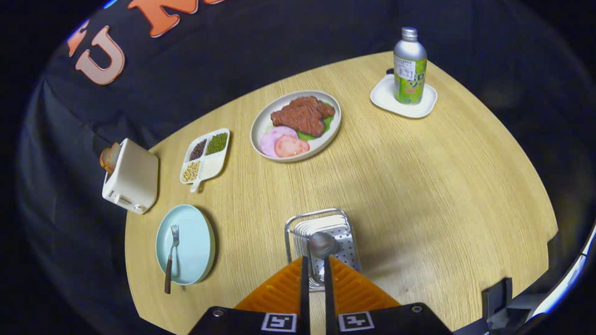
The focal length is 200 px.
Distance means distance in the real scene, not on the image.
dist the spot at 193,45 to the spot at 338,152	62.7 centimeters
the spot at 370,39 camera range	53.6 centimeters
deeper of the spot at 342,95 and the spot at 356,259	the spot at 342,95
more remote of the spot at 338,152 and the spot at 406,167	the spot at 338,152
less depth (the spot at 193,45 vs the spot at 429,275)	the spot at 429,275
